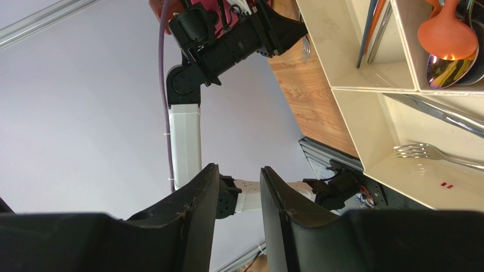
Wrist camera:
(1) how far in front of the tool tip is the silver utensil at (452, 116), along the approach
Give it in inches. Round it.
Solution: 5
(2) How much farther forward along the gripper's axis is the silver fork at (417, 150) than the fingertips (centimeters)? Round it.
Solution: 14
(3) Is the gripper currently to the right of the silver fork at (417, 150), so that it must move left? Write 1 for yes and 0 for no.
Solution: 0
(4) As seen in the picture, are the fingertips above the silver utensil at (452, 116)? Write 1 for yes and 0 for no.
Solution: 0
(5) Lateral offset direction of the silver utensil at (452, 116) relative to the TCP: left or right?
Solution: right
